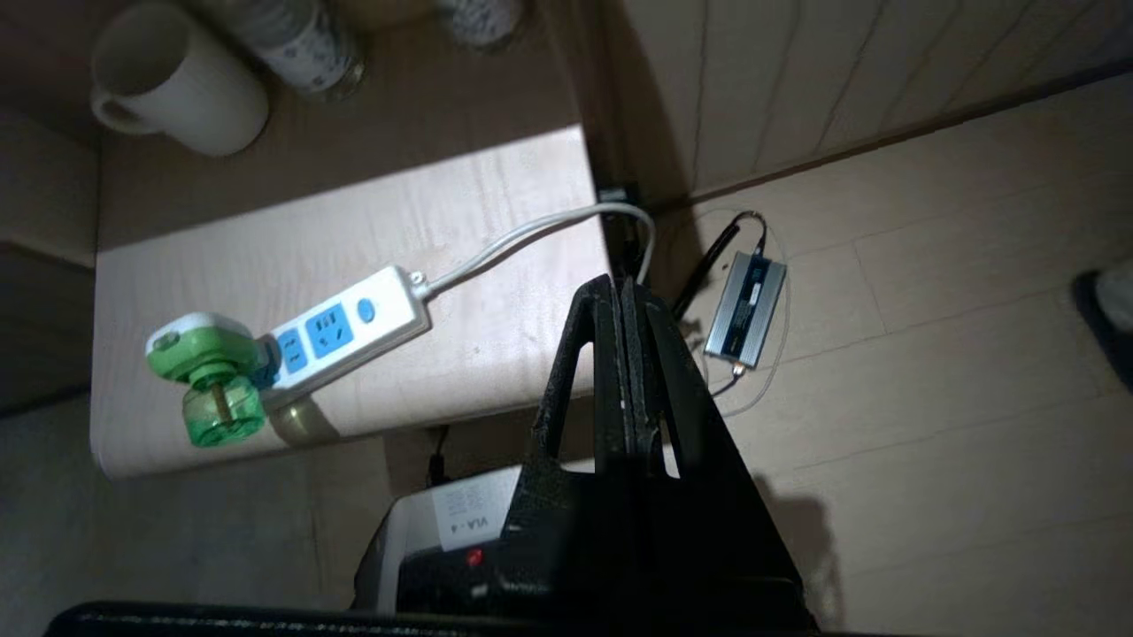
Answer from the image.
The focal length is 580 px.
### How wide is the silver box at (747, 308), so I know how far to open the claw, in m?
Something like 0.097 m.

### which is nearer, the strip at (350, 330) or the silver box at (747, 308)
The closer one is the strip.

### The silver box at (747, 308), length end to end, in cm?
21.8 cm or so.

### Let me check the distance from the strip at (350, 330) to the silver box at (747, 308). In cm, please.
About 81.9 cm.

